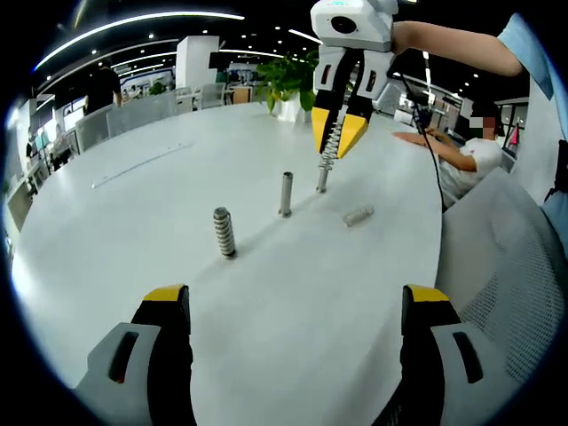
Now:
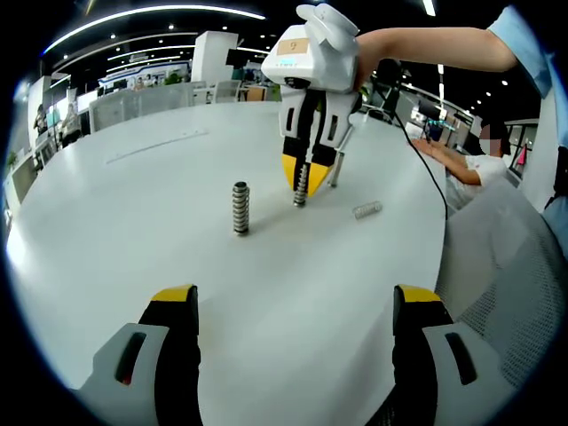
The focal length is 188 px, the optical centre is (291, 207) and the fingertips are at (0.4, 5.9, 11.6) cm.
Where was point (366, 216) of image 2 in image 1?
[358, 222]
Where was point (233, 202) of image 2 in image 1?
[216, 229]
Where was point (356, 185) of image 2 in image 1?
[346, 190]
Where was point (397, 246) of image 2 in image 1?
[392, 251]
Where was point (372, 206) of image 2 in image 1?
[364, 210]
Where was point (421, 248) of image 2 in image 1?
[417, 249]
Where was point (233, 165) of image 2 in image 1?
[222, 178]
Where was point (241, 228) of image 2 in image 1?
[228, 251]
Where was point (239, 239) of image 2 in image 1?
[228, 261]
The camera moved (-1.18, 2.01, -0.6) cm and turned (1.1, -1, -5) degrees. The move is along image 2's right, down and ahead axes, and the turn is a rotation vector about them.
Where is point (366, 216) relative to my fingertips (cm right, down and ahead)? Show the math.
Match in image 1: (358, 222)
Lens distortion: small
With the camera's turn undone = (358, 222) rotated by (-1.1, 1, 5) degrees = (360, 232)
Shift in y = 232 - 216 = 16 px
Pixels from centre = 232 - 207 = 25 px
Depth = (focal length * move down - pixels from centre * move ahead) / shift = (188 * 2.01 - 25 * (-0.6)) / 16 = (377.88 - (-15)) / 16 = 392.88 / 16 = 24.6 cm
Right of the camera ~ 10.4 cm
Down from the camera ~ 1.2 cm
Offset = (right, down, depth) - fingertips = (10.4, 1.2, 24.6) - (0.4, 5.9, 11.6) = (10.0, -4.7, 13.0) cm
If I closed now, would that point be between the fingertips? no
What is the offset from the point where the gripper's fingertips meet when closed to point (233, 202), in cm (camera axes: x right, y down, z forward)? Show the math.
Match in image 1: (216, 229)
Lens distortion: small
With the camera's turn undone = (216, 229) rotated by (-1.1, 1, 5) degrees = (218, 226)
Shift in y = 226 - 202 = 24 px
Pixels from centre = 226 - 207 = 19 px
Depth = (focal length * move down - pixels from centre * move ahead) / shift = (188 * 2.01 - 19 * (-0.6)) / 24 = (377.88 - (-11.4)) / 24 = 389.28 / 24 = 16.2 cm
Right of the camera = (x - centre x) * depth / focal length = (233 - 291) * 16.2 / 188 = -5.0 cm
Down from the camera = (y - centre y) * depth / focal length = (202 - 207) * 16.2 / 188 = -0.4 cm
Offset = (right, down, depth) - fingertips = (-5.0, -0.4, 16.2) - (0.4, 5.9, 11.6) = (-5.4, -6.3, 4.6) cm
If I closed now, would that point be between the fingertips? no
